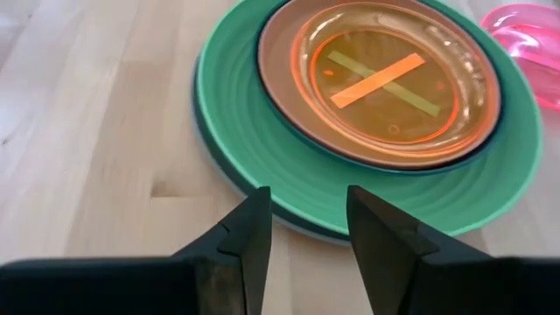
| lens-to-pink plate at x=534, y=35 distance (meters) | 0.320 |
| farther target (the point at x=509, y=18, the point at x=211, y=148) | point at x=509, y=18 |
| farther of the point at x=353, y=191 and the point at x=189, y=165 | point at x=189, y=165 |
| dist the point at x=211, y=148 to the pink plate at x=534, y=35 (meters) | 0.382 |
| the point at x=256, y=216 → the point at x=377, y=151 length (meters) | 0.127 |
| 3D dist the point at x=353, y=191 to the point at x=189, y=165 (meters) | 0.145 |
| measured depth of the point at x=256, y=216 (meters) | 0.079 |
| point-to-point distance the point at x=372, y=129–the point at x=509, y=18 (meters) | 0.262 |
